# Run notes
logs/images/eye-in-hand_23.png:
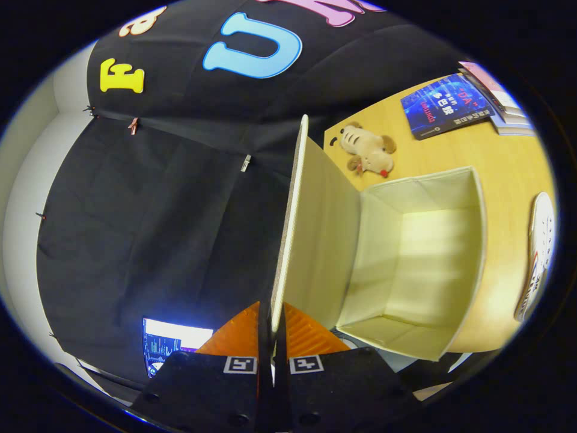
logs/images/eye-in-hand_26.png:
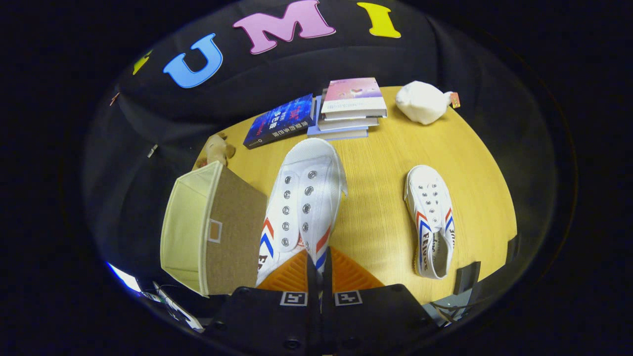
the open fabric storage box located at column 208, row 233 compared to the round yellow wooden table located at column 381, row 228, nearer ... the open fabric storage box
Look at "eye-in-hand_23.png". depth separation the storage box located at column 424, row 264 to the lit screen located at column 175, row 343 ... 281 millimetres
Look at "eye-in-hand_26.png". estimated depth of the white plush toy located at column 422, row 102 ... 304 millimetres
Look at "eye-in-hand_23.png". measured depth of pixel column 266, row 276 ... 981 millimetres
